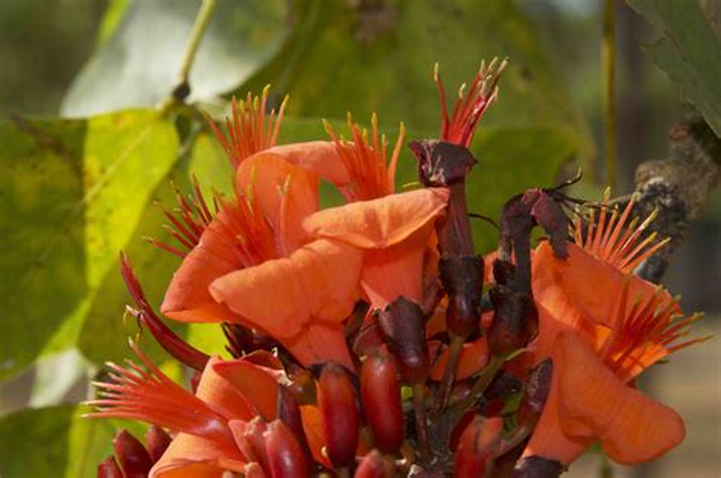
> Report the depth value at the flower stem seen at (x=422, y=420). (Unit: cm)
35.4 centimeters.
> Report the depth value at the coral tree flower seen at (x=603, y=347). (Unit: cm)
36.5 centimeters.
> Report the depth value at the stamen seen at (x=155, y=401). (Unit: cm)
37.0 centimeters.
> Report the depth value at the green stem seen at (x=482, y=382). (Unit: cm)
35.9 centimeters.
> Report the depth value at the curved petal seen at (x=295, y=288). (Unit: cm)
34.6 centimeters.
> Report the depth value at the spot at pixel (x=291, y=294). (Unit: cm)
34.6 centimeters.
